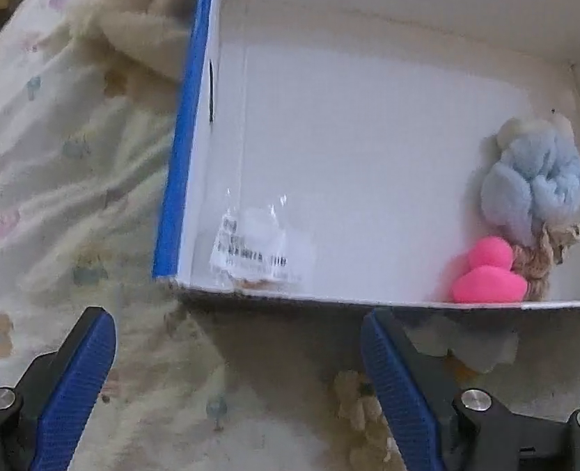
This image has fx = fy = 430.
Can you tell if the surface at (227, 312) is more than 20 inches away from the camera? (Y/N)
N
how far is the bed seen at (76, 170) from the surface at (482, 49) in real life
12.9 inches
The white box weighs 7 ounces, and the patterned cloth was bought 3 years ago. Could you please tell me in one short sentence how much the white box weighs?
The white box weighs 7 ounces.
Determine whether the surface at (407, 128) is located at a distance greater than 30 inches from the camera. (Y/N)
N
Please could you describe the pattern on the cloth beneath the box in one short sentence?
The pale cloth has a scattered print of small, faded coloured motifs.
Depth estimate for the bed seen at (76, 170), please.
9.9 inches
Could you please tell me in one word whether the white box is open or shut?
Open.
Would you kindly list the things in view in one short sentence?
There is a white box with a blue edge, a clear plastic packet with a white label, some soft plush-like items in pale blue, bright pink and brown, a patterned cloth, and two dark gripper fingers.
